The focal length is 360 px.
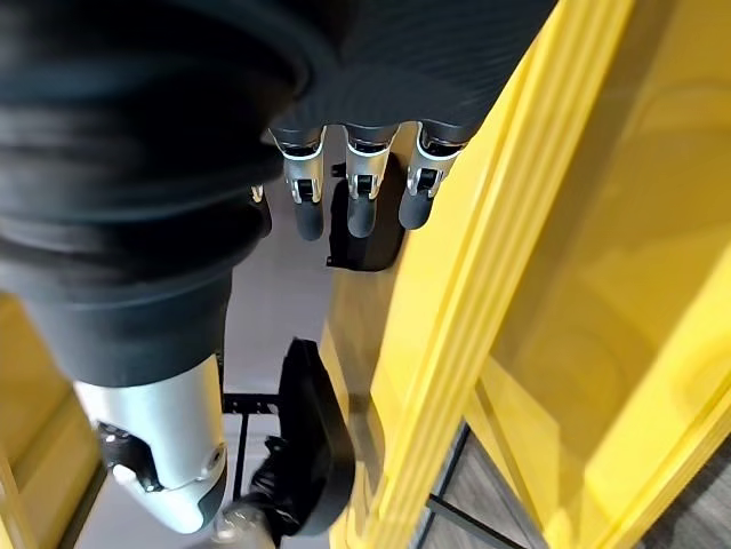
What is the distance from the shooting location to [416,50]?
6.6cm

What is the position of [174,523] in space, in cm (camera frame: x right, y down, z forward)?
(-4.6, 6.2, 9.6)

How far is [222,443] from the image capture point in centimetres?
9.7

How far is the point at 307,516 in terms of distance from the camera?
0.382 m

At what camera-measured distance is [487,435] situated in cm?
64.1

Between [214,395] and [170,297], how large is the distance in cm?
3.5

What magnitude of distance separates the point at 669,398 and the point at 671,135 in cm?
28.8

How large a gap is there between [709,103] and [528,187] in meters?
0.319

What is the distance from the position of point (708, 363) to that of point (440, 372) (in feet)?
0.967

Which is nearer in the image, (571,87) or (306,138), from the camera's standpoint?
(306,138)

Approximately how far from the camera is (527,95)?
0.210m

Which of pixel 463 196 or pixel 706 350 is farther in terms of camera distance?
pixel 706 350

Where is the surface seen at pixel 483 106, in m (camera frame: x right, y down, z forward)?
(0.033, -0.044, 0.087)

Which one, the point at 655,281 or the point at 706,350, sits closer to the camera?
the point at 706,350

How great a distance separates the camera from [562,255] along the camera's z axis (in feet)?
1.700

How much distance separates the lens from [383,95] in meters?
0.077

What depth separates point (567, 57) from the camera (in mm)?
205

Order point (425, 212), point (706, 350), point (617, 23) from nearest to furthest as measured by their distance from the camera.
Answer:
1. point (425, 212)
2. point (617, 23)
3. point (706, 350)

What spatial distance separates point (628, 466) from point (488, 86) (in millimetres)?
501

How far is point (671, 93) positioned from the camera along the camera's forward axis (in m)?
0.399

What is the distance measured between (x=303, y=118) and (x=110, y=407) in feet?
0.247

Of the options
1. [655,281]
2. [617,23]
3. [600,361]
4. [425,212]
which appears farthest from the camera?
[600,361]

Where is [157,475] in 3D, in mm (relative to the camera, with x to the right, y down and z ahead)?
(-45, 44, 86)
